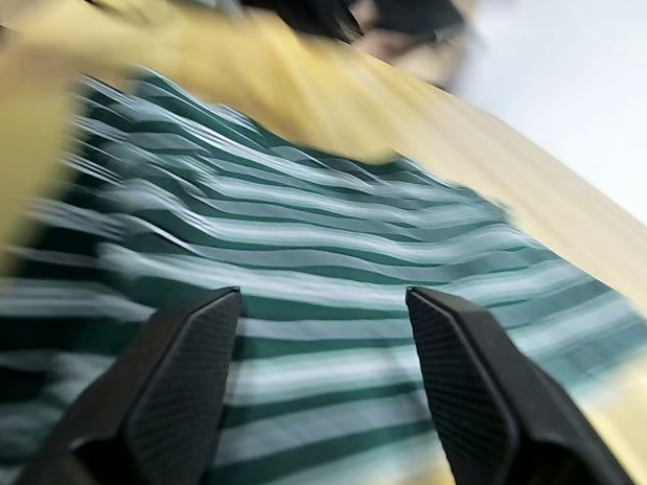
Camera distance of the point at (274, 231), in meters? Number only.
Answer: 0.152
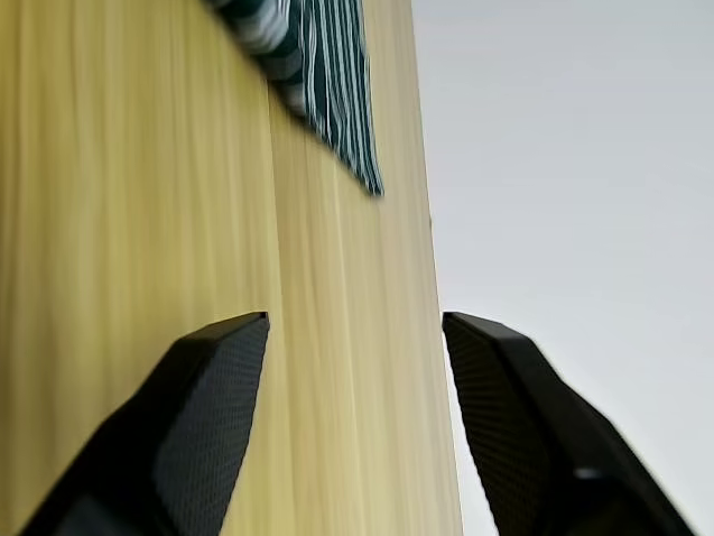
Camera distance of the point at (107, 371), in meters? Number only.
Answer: 0.090
